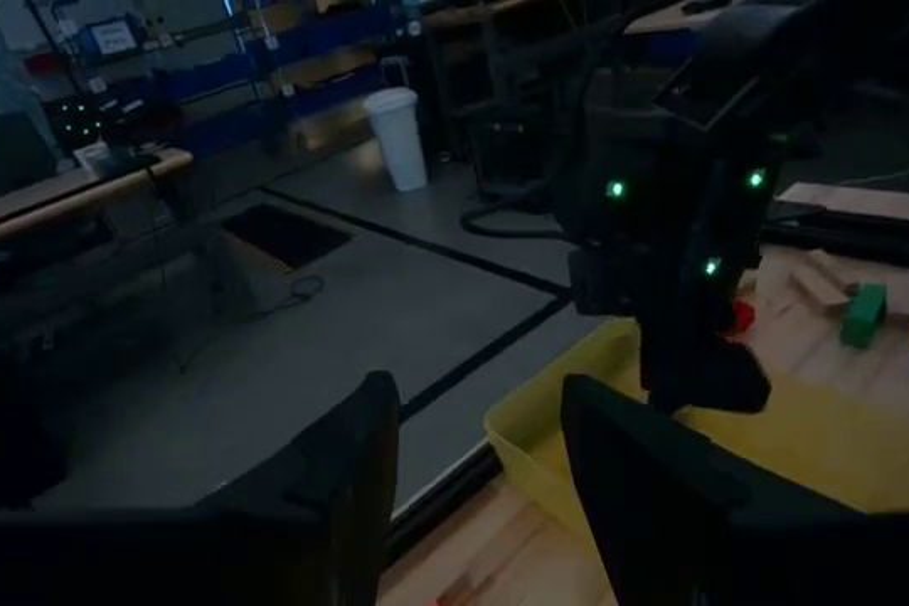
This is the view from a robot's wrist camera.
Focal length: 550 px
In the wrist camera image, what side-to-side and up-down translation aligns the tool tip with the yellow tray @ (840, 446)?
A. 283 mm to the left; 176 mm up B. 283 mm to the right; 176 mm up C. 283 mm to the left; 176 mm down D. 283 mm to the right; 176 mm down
D. 283 mm to the right; 176 mm down
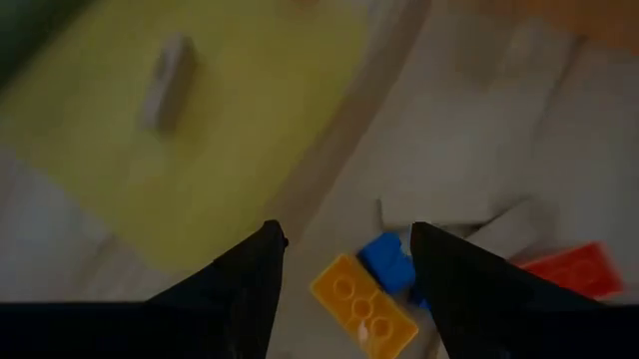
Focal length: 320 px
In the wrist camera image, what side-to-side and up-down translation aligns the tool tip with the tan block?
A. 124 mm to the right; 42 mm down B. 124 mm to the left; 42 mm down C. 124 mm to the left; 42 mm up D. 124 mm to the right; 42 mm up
C. 124 mm to the left; 42 mm up
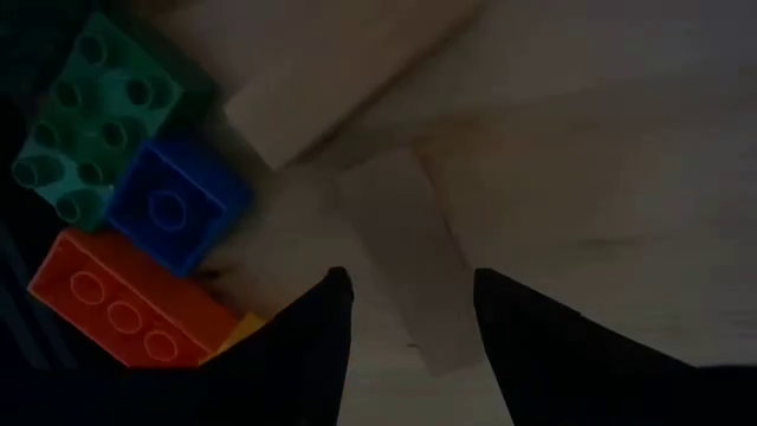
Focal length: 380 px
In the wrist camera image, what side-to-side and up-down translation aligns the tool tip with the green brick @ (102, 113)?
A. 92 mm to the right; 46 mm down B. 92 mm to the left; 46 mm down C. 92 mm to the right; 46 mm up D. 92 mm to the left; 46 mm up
D. 92 mm to the left; 46 mm up
